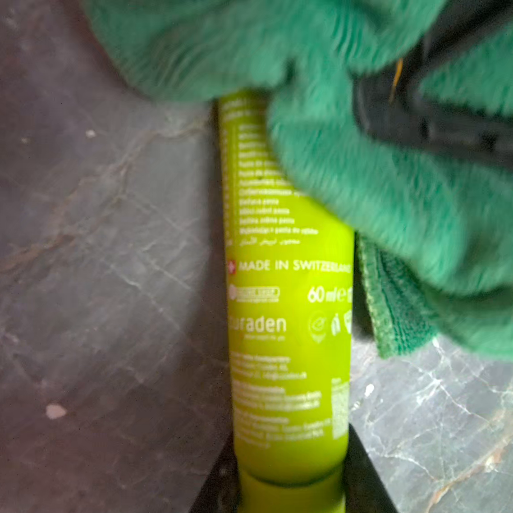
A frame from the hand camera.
> In gripper coordinates, how is the lime-green tube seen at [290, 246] offset from the fingertips? A rough figure will do.
left: 1 mm, up: 59 mm, forward: 6 mm
